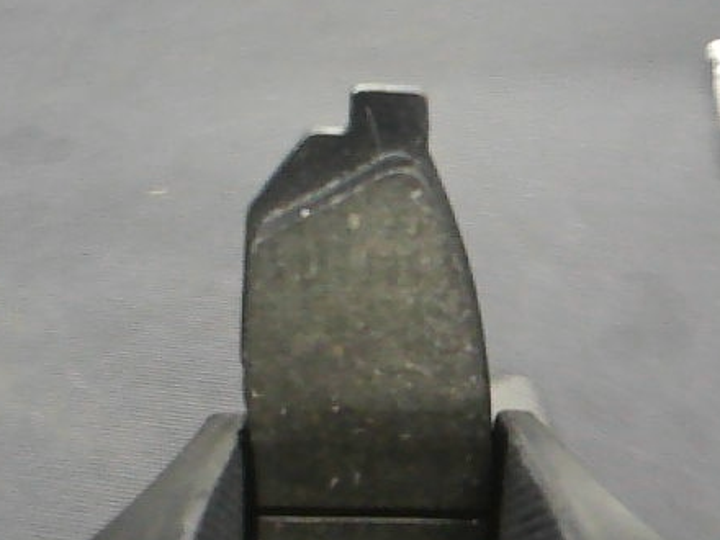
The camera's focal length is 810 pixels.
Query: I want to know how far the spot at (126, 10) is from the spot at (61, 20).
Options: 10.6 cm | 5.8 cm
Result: 5.8 cm
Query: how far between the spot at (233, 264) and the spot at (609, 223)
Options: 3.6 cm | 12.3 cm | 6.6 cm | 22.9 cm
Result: 22.9 cm
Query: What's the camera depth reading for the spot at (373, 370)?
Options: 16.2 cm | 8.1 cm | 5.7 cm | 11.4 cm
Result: 11.4 cm
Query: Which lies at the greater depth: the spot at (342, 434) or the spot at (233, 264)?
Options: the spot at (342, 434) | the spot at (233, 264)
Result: the spot at (233, 264)
